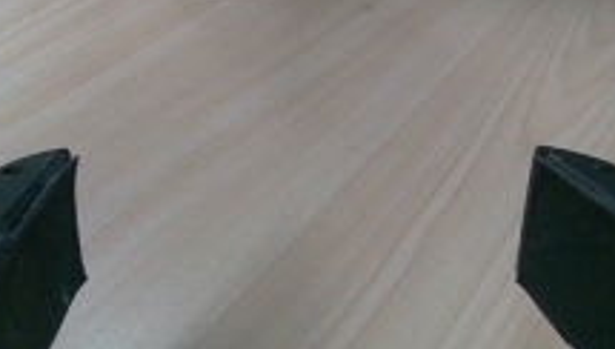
Find the depth of the point at 138,1. I need it in millimeters. 217 millimetres
How far is the point at 47,95 away from the point at 364,75? I need it in millimeters. 107 millimetres
Depth of the point at 464,247 from the viewer? I need it in millimeters. 182 millimetres
Is it more than 400 millimetres from the camera to the point at 387,321? Reply YES or NO. NO
From the camera, how far is the point at 364,75? I need it in millimeters. 219 millimetres
